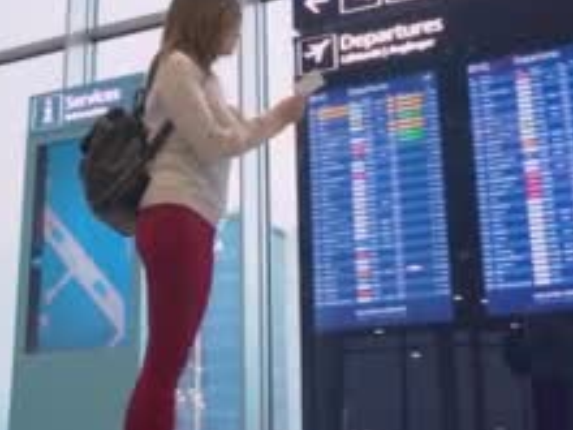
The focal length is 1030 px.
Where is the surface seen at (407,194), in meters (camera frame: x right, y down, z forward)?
(0.34, -0.06, 2.92)

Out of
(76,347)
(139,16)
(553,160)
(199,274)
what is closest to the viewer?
(199,274)

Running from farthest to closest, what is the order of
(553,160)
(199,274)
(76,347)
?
(76,347) → (553,160) → (199,274)

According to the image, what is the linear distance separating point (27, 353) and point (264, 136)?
1956 millimetres

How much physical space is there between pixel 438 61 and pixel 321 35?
0.40 metres

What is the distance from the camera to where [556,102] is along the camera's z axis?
2776mm

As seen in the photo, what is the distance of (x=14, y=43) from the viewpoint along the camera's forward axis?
5.09 metres

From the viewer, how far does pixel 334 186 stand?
120 inches

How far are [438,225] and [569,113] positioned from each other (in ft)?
1.50

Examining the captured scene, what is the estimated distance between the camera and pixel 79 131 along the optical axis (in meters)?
3.79

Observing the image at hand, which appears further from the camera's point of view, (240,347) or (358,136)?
(240,347)

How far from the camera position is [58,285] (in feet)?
12.2

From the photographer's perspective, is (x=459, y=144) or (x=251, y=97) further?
(x=251, y=97)

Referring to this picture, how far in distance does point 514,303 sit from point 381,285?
0.37 metres

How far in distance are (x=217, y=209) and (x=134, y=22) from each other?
280 centimetres

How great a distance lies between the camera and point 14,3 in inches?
203

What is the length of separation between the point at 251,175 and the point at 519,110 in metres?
1.54

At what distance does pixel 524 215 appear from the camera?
9.08 feet

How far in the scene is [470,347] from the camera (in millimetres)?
2750

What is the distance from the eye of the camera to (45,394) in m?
3.58

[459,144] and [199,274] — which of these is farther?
[459,144]

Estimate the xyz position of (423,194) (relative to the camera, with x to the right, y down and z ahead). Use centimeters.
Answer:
(38, -6, 290)

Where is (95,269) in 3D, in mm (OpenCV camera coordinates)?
(-687, 194, 3675)
